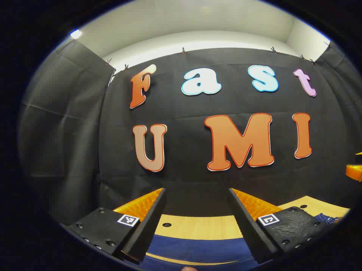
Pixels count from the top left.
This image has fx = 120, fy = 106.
At what distance from the camera does point column 119, row 182 appear? Answer: 681 mm
What's the z-distance of point column 138, row 143 from the camera? Answer: 655 mm
the depth at point column 175, row 49? Answer: 688 mm
How far does point column 119, row 182 sit from point column 181, row 159? Answer: 477 mm
